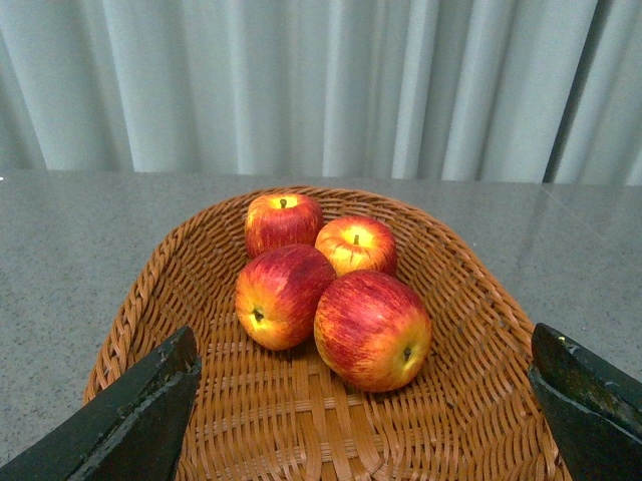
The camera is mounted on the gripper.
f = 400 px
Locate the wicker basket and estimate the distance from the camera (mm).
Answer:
column 471, row 301, 274 mm
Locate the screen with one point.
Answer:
Not in frame
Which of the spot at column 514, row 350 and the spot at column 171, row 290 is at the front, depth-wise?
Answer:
The spot at column 514, row 350
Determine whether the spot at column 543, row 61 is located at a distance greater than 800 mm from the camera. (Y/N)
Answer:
N
